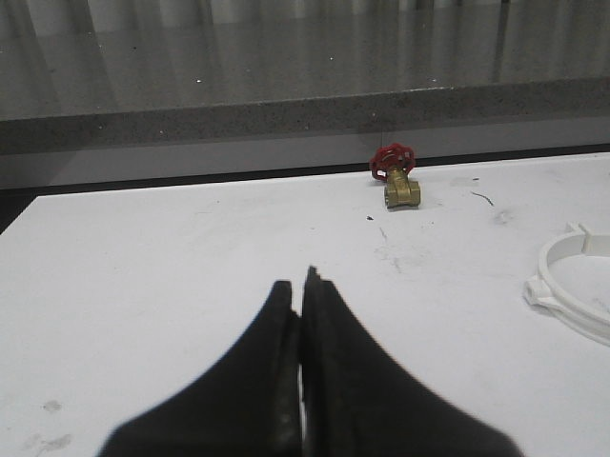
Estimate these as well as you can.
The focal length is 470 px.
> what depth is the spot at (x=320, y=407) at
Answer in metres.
0.079 metres.
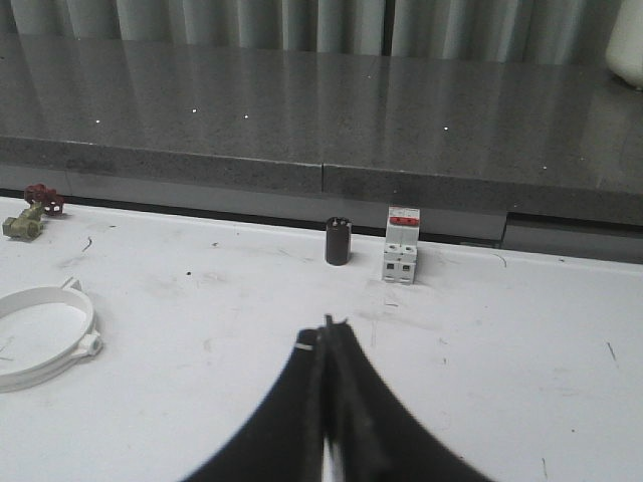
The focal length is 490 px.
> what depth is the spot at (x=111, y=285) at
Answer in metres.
0.549 metres.
